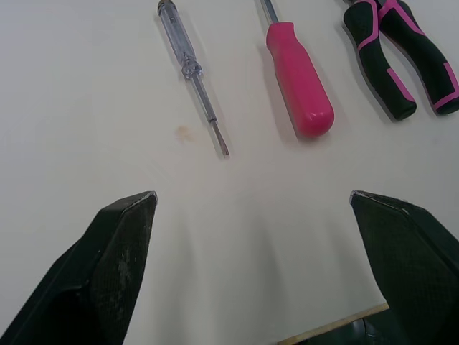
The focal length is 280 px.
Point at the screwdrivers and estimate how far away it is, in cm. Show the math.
Location: (295, 78)
Endpoints: (275, 74), (311, 60)
Size in pixels = √((311 - 275)² + (74 - 60)²) = 39 px
Real size ≈ 2.3 cm
Distance from the camera = focal length × real size / size in pixels = 280 × 2.3 / 39 = 16.5 cm
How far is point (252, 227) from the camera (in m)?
0.152
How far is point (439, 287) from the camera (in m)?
0.061
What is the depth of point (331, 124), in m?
0.162
